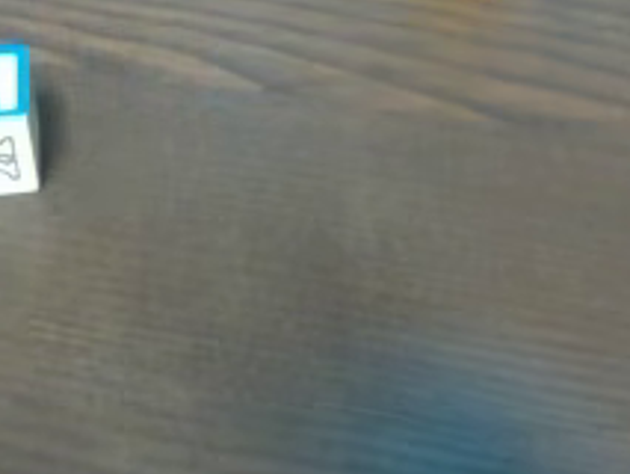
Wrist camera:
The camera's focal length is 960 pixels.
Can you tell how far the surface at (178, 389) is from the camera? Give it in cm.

Somewhere near 23.6 centimetres.

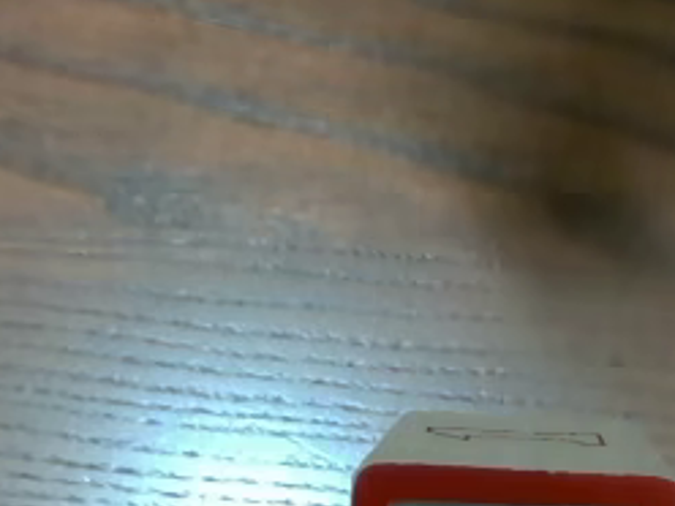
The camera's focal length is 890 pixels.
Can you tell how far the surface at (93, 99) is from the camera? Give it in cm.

Somewhere near 16.5 centimetres.

